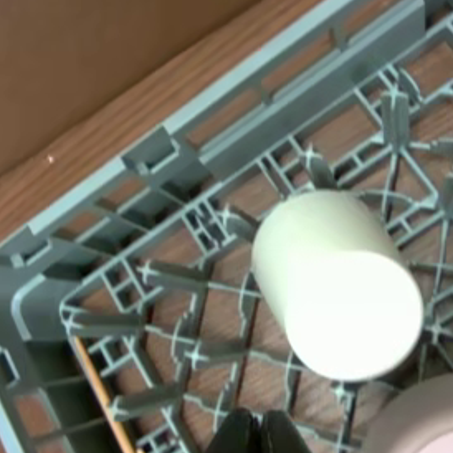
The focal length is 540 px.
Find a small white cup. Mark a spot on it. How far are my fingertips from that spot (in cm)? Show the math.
Where the fingertips would meet: at (255, 437), depth ≈ 9.5 cm
Small white cup: at (336, 283), depth ≈ 20.9 cm
Forward = object depth − fingertip depth = 20.9 − 9.5 = 11.4 cm
Right of the fingertips ≈ 3.1 cm
Down from the fingertips ≈ -1.8 cm
Straight-line distance = √(forward² + right² + down²) = √(11.4² + 3.1² + (-1.8)²) = 12.0 cm
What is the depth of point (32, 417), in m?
0.324
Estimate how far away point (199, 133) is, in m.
0.318
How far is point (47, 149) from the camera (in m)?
0.427
